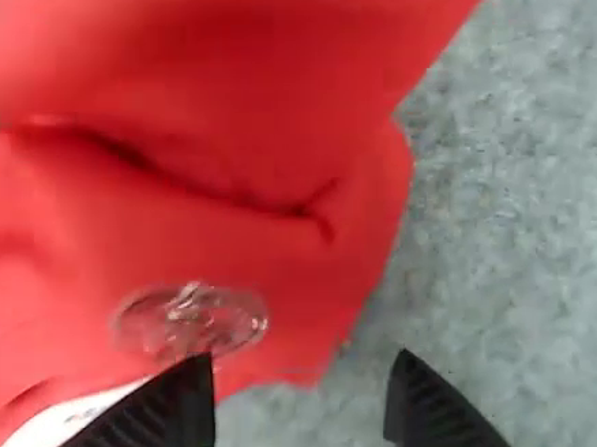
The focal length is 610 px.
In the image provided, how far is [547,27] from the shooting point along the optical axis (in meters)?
0.160

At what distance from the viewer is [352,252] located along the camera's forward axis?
147 millimetres

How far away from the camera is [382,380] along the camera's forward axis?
0.163 metres

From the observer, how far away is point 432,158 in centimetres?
16.2

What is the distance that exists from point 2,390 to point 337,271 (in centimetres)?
9.3

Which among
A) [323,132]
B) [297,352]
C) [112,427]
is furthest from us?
[297,352]

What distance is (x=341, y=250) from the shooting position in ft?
0.476

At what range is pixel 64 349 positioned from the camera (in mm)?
150

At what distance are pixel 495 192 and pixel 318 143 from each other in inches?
2.02

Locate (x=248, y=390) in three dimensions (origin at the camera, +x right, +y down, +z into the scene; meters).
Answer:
(-0.014, 0.046, 0.166)

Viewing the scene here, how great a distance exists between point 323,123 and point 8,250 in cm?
8.3

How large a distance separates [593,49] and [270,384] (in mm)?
117

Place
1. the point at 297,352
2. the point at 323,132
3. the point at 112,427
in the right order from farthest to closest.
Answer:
1. the point at 297,352
2. the point at 323,132
3. the point at 112,427

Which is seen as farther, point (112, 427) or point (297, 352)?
point (297, 352)

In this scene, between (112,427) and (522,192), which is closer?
(112,427)

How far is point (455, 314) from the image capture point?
162mm

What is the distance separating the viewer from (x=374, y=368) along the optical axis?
16.3cm

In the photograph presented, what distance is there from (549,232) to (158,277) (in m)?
0.098

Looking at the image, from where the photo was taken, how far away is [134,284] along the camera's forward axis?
142 mm

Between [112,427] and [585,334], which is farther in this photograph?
[585,334]

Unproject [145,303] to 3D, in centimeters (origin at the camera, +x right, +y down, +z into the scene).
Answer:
(-3.7, 1.9, 14.4)

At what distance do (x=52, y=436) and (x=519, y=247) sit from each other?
12.9 cm

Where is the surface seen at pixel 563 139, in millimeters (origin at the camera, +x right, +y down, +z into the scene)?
(65, -20, 160)
